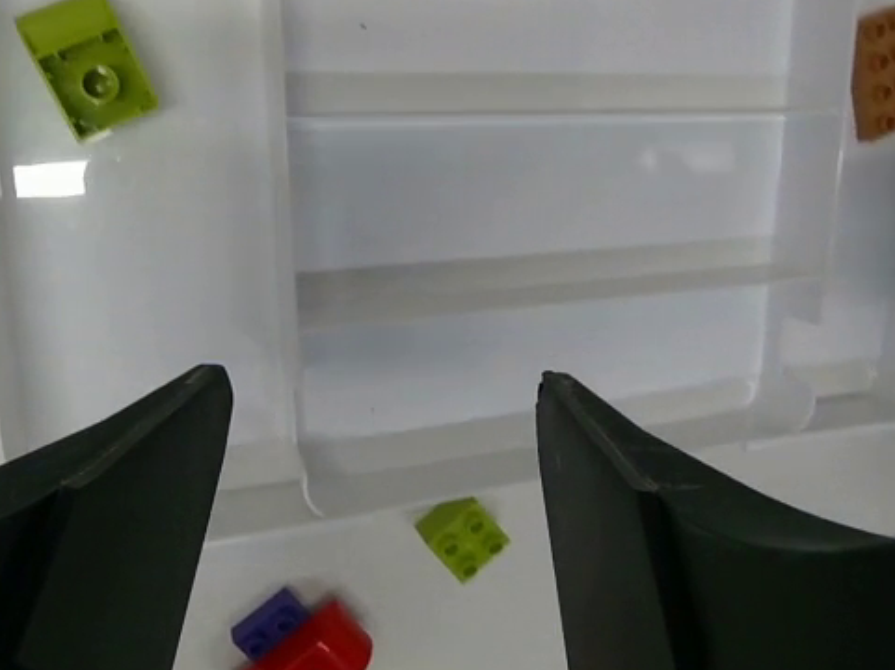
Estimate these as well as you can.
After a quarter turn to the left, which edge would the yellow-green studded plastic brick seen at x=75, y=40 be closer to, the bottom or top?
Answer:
bottom
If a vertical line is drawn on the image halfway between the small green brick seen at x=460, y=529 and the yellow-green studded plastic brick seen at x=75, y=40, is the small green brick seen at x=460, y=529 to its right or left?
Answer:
right
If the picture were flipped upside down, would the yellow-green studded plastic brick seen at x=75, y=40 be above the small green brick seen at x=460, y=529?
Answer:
no
